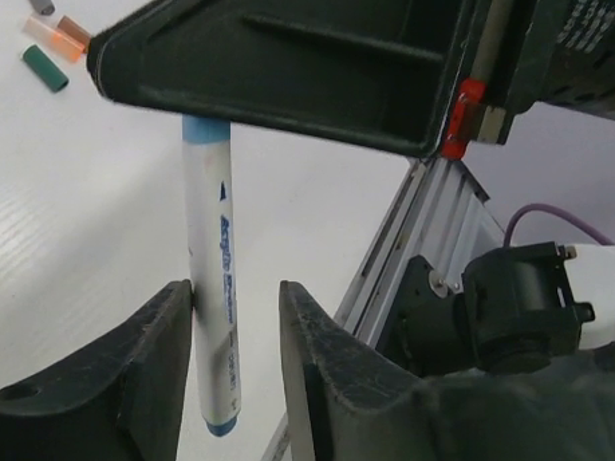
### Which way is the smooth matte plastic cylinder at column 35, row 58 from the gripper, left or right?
left

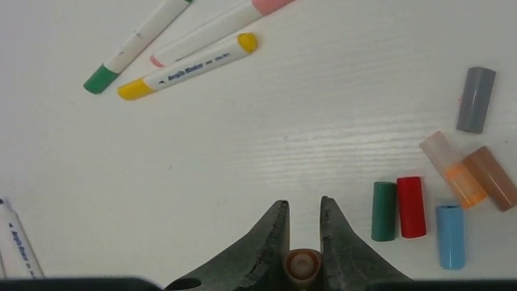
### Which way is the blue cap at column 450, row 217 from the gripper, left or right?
right

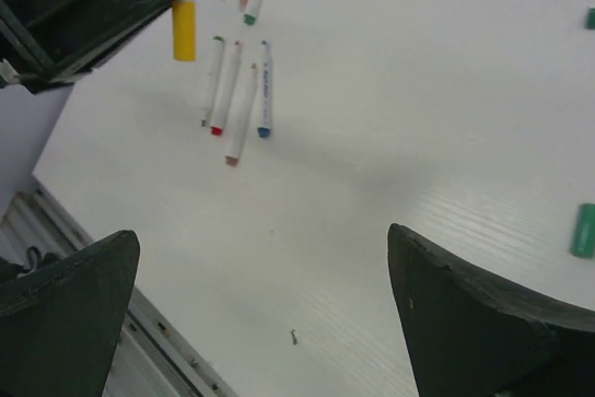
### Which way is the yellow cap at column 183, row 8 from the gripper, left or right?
left

